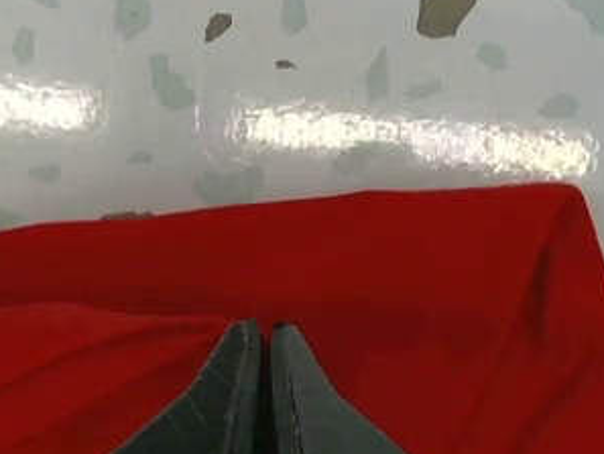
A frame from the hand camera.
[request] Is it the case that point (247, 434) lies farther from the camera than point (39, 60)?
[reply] no
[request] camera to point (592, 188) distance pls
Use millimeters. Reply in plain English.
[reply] The camera is separated from point (592, 188) by 236 millimeters.
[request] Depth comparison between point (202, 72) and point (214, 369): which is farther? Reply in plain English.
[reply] Ranking point (202, 72) and point (214, 369) by depth, the farther comes out as point (202, 72).
